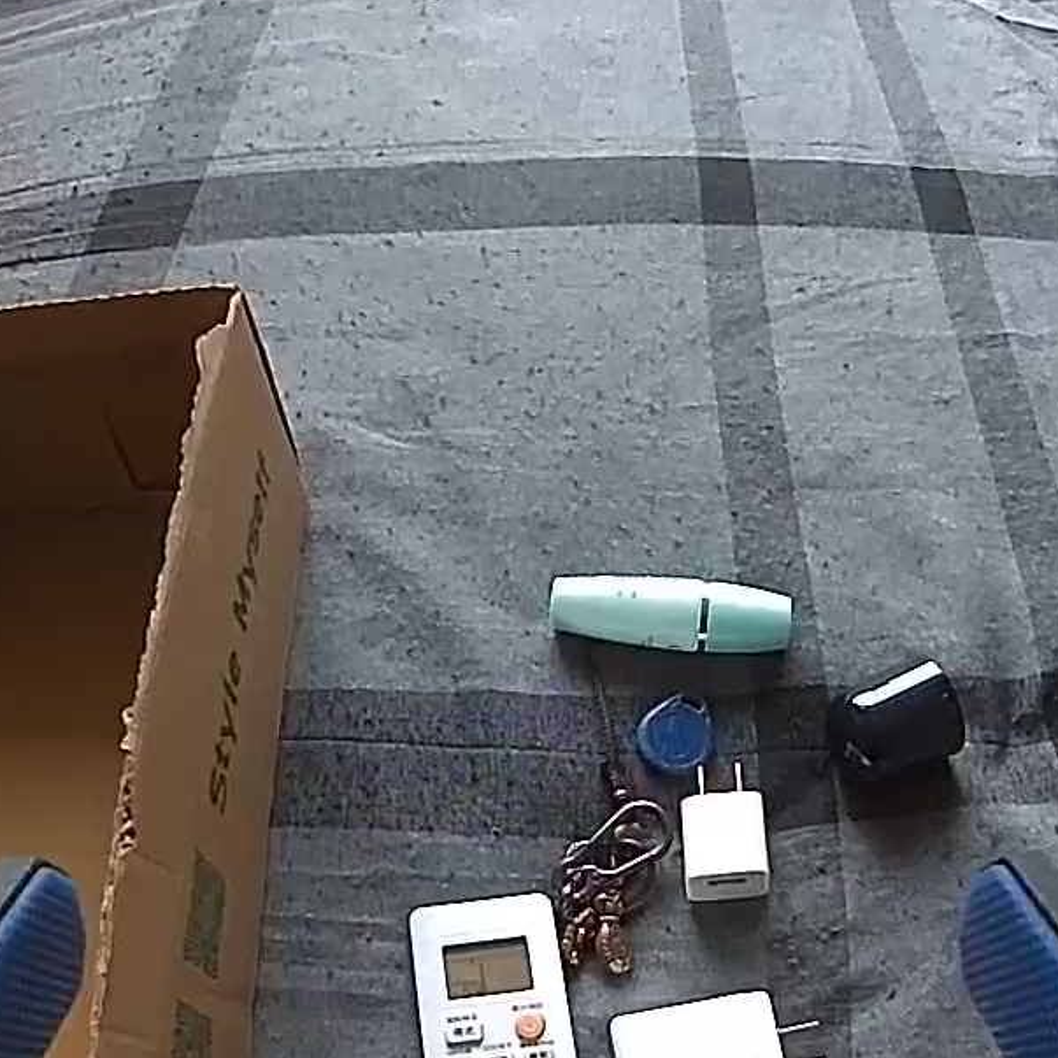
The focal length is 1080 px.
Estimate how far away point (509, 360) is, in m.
0.468
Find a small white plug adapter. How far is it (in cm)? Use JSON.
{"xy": [727, 841], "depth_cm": 33.5}
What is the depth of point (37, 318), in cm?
34.9
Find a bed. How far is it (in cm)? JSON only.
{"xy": [727, 74], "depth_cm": 57.4}
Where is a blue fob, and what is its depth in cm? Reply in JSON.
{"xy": [678, 736], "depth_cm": 37.2}
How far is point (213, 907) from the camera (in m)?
0.294
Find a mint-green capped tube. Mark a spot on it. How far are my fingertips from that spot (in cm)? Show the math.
Where the fingertips would meet: at (538, 852), depth ≈ 12.9 cm
Mint-green capped tube: at (669, 613), depth ≈ 38.0 cm
Forward = object depth − fingertip depth = 38.0 − 12.9 = 25.1 cm
Right of the fingertips ≈ 4.8 cm
Down from the fingertips ≈ -1.6 cm
Total distance = √(forward² + right² + down²) = √(25.1² + 4.8² + (-1.6)²) = 25.6 cm
